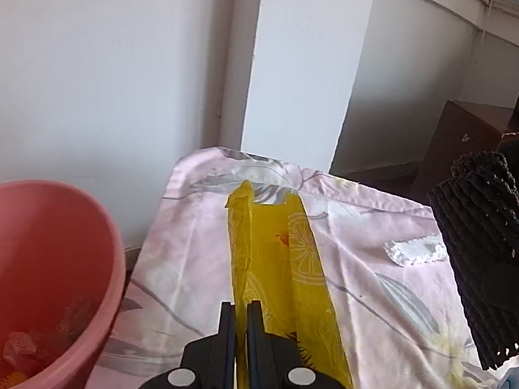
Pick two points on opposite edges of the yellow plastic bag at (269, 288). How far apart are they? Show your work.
Real span ≈ 3.5 cm
Edge pixels: (233, 292), (325, 284)
Apparent span = √((325 − 233)² + (292 − 284)²) = 92 px
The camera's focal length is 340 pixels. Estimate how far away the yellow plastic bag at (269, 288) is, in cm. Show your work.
Depth = focal length × real span ÷ apparent span = 340 × 3.5 ÷ 92 = 12.9 cm
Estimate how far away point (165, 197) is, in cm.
34.0
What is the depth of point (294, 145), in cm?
72.6
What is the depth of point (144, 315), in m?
0.226
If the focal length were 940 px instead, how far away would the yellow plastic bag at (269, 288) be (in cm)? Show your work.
Depth = focal length × real span ÷ apparent span = 940 × 3.5 ÷ 92 = 35.8 cm
